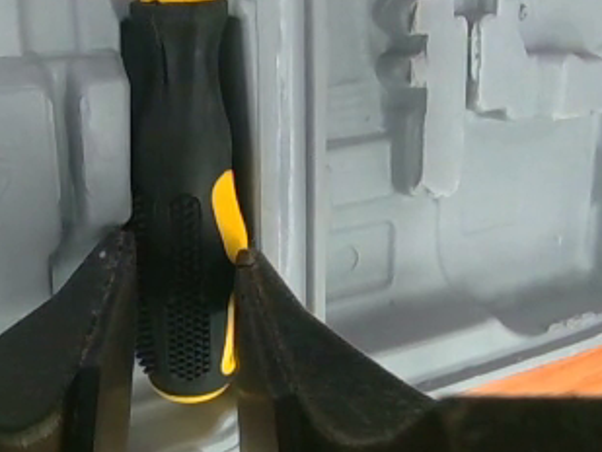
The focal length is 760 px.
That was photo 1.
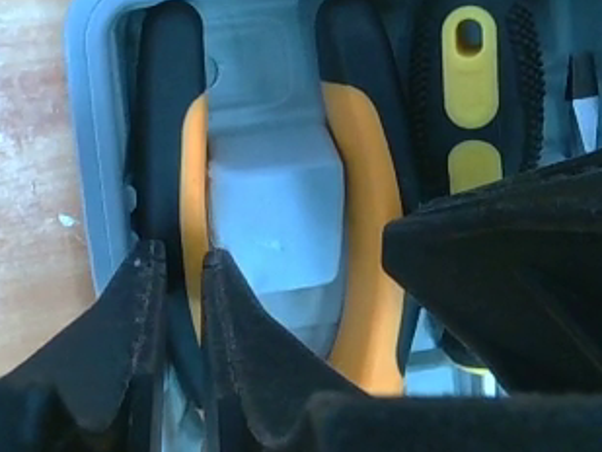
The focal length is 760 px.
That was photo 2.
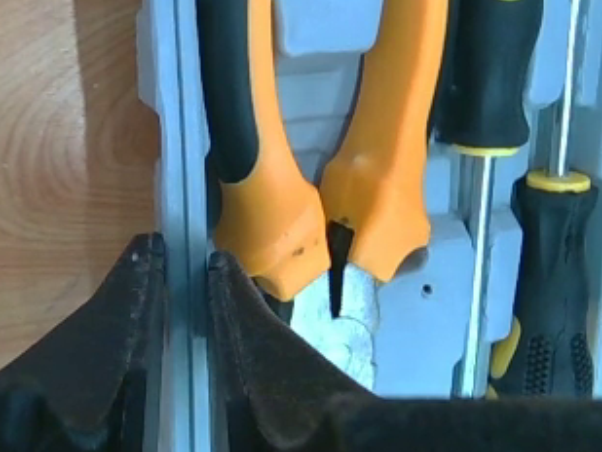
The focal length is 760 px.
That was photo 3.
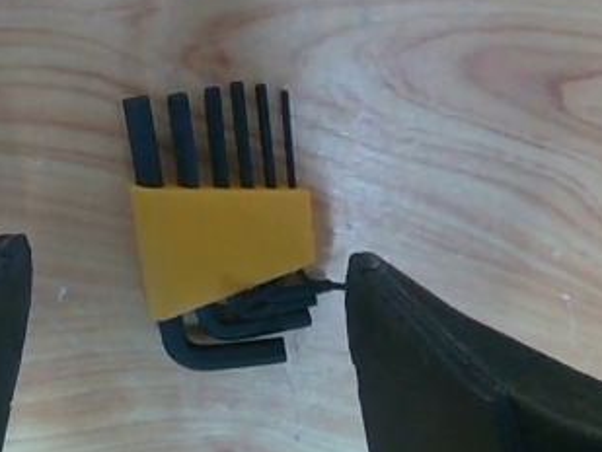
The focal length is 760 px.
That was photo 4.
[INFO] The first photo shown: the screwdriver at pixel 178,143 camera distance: 13.4 centimetres
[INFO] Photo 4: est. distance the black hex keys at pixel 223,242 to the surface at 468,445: 7.8 centimetres
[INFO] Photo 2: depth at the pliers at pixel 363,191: 15.3 centimetres
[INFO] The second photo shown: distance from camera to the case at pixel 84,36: 13.2 centimetres
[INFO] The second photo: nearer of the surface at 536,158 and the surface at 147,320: the surface at 147,320
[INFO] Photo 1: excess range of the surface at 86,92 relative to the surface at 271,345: 3.8 centimetres
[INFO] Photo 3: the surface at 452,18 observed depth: 15.7 centimetres
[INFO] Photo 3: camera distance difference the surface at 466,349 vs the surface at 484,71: 2.8 centimetres
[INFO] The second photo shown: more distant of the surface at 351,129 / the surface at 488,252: the surface at 351,129
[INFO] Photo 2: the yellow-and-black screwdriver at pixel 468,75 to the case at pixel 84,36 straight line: 7.1 centimetres
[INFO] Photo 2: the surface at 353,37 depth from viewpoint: 14.7 centimetres
